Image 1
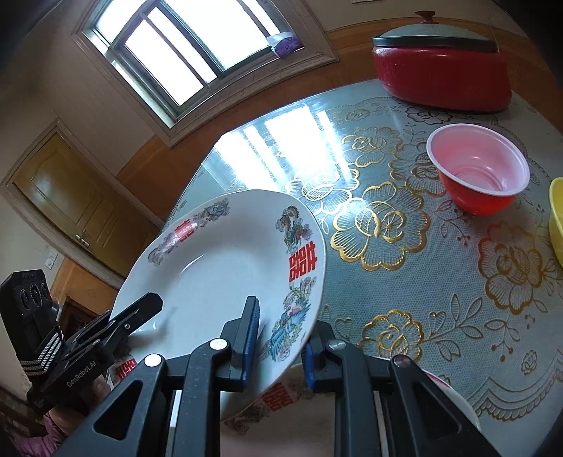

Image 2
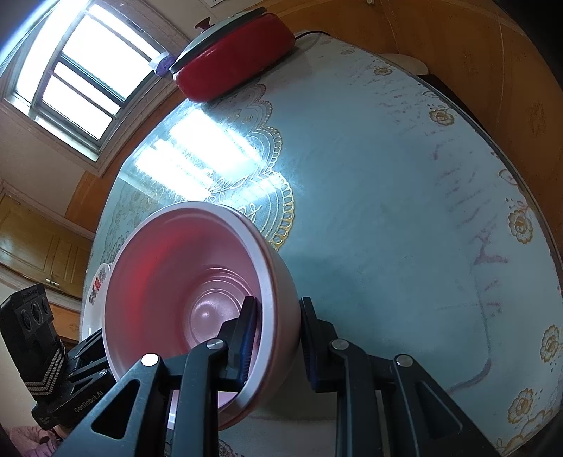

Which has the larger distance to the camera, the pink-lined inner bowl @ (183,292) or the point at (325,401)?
pink-lined inner bowl @ (183,292)

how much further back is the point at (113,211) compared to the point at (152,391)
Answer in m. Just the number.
0.499

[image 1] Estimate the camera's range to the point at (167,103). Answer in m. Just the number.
1.309

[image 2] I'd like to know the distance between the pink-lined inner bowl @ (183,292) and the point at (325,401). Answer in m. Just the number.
0.130

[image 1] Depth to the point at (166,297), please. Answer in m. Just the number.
0.184

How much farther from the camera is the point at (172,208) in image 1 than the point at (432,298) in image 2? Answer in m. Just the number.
2.119

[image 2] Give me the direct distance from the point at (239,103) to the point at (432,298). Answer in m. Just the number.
0.428

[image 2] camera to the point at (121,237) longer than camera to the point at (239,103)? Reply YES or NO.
YES.

